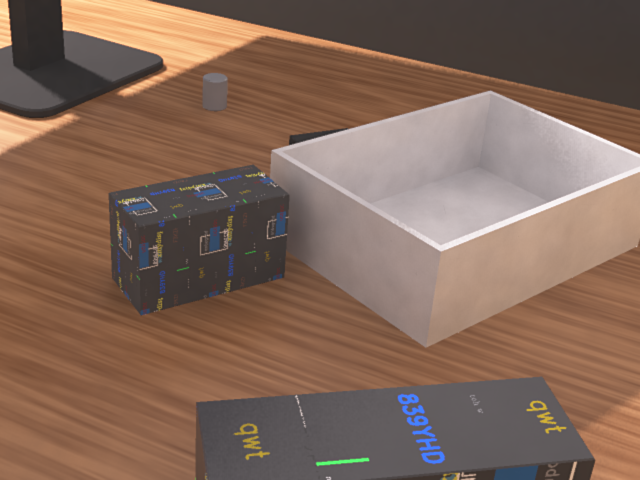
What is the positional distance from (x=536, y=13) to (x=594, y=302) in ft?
2.082

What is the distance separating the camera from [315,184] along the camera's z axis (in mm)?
728

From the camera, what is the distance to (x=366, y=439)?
48.5 centimetres

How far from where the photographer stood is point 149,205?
678 millimetres

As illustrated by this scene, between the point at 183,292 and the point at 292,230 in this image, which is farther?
the point at 292,230

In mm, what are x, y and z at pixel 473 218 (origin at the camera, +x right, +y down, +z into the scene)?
(136, -19, 849)

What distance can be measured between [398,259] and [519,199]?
0.253m

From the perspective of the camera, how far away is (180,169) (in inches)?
35.36

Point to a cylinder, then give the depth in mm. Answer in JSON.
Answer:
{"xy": [215, 91], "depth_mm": 1013}

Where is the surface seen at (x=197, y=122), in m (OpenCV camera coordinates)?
(-0.127, -0.122, 0.996)

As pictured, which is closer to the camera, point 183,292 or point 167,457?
point 167,457

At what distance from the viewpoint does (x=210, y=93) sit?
1.014 metres

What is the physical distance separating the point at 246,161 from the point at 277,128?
0.290 feet

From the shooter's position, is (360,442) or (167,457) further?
(167,457)

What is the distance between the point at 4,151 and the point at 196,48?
359 mm

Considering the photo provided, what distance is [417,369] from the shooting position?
0.658m

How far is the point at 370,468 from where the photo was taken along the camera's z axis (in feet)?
1.531

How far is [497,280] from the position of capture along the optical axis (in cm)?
70.5
